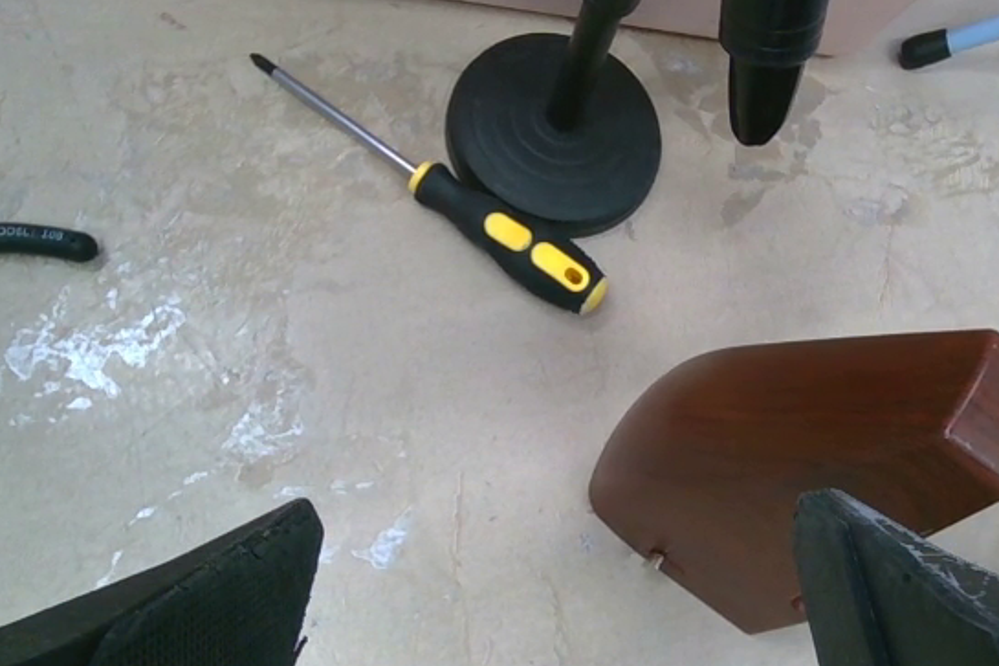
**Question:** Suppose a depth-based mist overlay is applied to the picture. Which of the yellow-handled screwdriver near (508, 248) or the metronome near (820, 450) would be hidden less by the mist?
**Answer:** the metronome

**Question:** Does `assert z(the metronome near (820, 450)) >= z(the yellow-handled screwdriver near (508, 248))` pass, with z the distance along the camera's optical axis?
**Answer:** no

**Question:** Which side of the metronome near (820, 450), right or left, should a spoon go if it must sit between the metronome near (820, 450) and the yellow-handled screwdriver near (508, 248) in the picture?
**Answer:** left

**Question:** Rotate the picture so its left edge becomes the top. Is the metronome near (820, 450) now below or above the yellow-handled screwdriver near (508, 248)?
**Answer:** below

